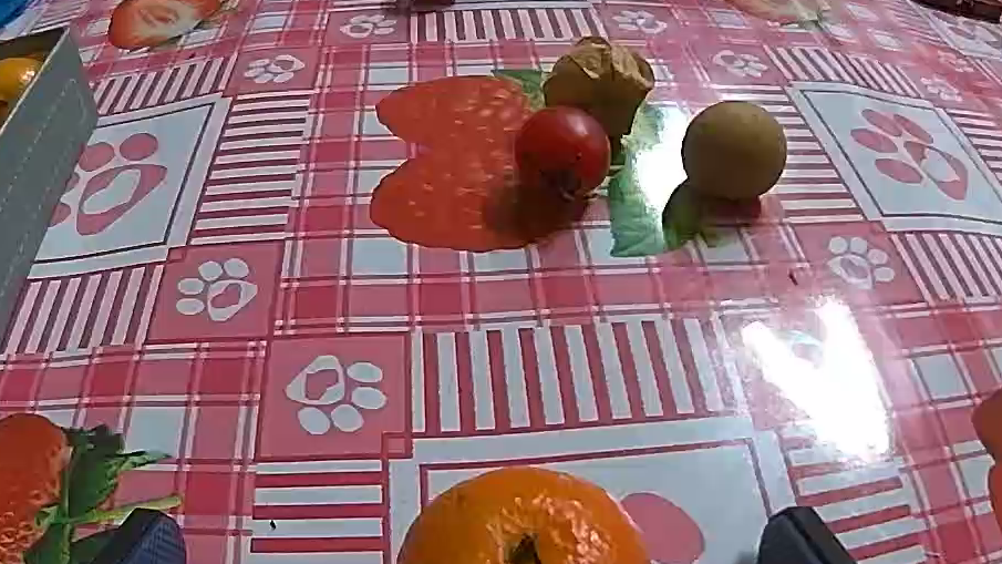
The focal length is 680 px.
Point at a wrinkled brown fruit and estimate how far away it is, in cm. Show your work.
Position in the image: (600, 83)
Opposite edges: (560, 58), (638, 110)
Apparent span = √((638 − 560)² + (110 − 58)²) = 94 px
True span ≈ 2.4 cm
Depth = focal length × true span ÷ apparent span = 680 × 2.4 ÷ 94 = 17.4 cm
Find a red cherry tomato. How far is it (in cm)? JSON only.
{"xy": [564, 147], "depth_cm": 14.9}
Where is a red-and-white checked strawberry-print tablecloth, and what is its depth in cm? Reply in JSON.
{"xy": [596, 298], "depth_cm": 14.4}
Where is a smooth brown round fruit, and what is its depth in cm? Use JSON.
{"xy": [733, 152], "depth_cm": 15.1}
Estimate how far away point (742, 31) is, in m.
0.224
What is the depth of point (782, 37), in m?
0.222
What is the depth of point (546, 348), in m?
0.137
